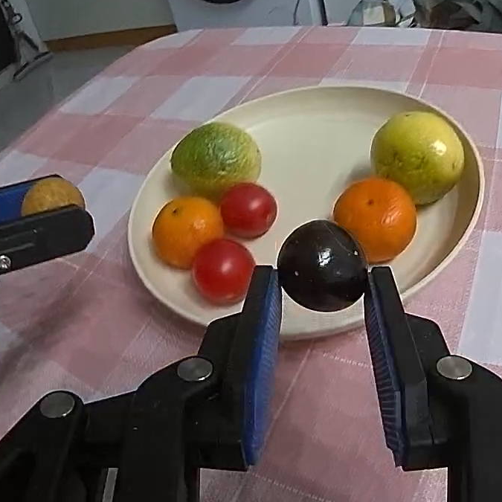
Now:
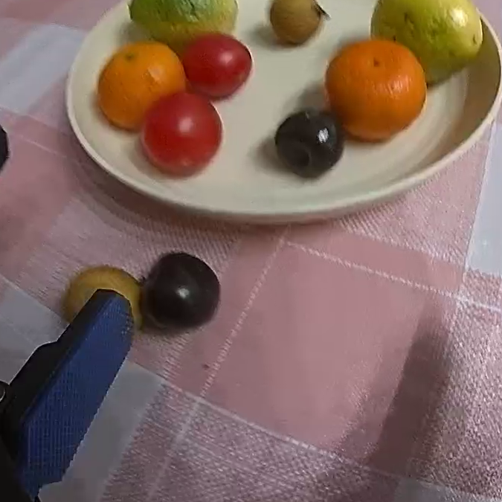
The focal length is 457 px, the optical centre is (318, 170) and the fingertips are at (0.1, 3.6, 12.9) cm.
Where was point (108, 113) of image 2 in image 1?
[163, 255]
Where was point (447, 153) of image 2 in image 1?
[438, 264]
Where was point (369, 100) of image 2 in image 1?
[367, 233]
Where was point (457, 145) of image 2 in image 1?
[445, 256]
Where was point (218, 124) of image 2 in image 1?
[252, 262]
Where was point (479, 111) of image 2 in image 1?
[463, 223]
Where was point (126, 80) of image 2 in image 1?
[175, 232]
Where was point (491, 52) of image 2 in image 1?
[474, 169]
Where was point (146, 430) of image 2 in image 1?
[206, 500]
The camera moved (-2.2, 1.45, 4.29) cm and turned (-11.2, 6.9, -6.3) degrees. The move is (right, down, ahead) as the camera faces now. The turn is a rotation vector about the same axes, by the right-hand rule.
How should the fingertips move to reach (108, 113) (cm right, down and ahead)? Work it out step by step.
Match in image 1: (163, 255)
Lens distortion: too large to triangulate
Estimated depth: about 17.5 cm
Right of the camera: about -8.7 cm
Down from the camera: about -2.4 cm
Offset = (right, down, depth) - fingertips = (-8.7, -2.4, 17.5) - (0.1, 3.6, 12.9) = (-8.8, -6.0, 4.6) cm
Is that point where the fingertips would close? no
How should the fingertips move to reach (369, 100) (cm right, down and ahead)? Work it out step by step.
Match in image 1: (367, 233)
Lens distortion: small
Corrected for the turn = (367, 233) rotated by (11.2, -6.9, 6.3) degrees = (309, 145)
Disparity in x = 309 - 369 = -60 px
Pixels from centre = 309 - 318 = -9 px
Depth = (focal length * move right - pixels from centre * move ahead) / disparity = (457 * (-2.2) - (-9) * 4.29) / (-60) = (-1005.4 - (-38.61)) / (-60) = -966.79 / (-60) = 16.1 cm
Right of the camera = (x - centre x) * depth / focal length = (369 - 318) * 16.1 / 457 = 1.8 cm
Down from the camera = (y - centre y) * depth / focal length = (100 - 170) * 16.1 / 457 = -2.5 cm
Offset = (right, down, depth) - fingertips = (1.8, -2.5, 16.1) - (0.1, 3.6, 12.9) = (1.7, -6.1, 3.2) cm
Is that point where the fingertips would close? no
